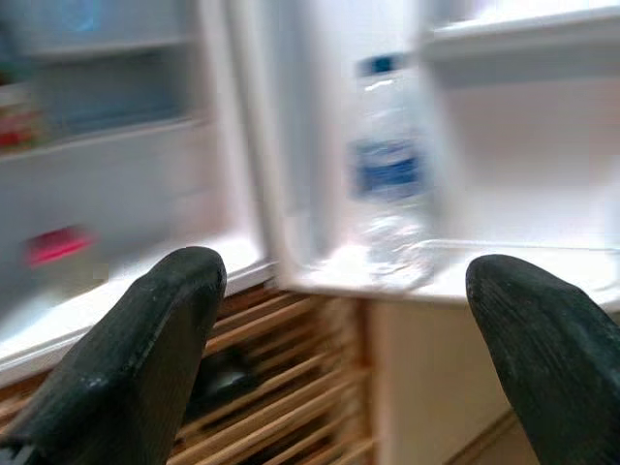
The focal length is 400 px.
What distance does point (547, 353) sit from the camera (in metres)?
0.068

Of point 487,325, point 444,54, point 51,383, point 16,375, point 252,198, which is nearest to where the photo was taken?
point 51,383

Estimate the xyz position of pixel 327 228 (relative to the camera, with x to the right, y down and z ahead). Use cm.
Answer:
(1.5, -0.3, 40.5)

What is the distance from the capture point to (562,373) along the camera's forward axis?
6.5cm

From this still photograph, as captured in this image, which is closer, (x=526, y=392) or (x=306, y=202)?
(x=526, y=392)

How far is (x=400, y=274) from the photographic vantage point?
37.8 centimetres

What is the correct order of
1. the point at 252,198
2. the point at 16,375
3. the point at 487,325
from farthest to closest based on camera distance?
the point at 252,198 > the point at 16,375 > the point at 487,325

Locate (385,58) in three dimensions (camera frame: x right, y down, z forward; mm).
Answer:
(59, -142, 323)

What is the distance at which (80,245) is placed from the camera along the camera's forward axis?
1.484 ft

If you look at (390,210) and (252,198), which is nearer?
(390,210)

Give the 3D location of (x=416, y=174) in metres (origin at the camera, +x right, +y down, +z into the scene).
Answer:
(0.092, -0.051, 0.352)

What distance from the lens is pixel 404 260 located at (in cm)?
38.6

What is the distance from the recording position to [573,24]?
0.878 feet

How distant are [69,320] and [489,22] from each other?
504 millimetres

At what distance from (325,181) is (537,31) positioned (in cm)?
20.1

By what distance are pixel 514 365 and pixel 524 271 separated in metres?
0.019

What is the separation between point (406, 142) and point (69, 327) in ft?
1.326

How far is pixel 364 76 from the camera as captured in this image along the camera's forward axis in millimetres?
327

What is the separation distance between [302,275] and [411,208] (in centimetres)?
15.1

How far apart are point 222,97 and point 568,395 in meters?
0.498

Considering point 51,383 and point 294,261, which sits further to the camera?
point 294,261

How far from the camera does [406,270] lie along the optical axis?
37.8cm

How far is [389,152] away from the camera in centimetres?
34.7
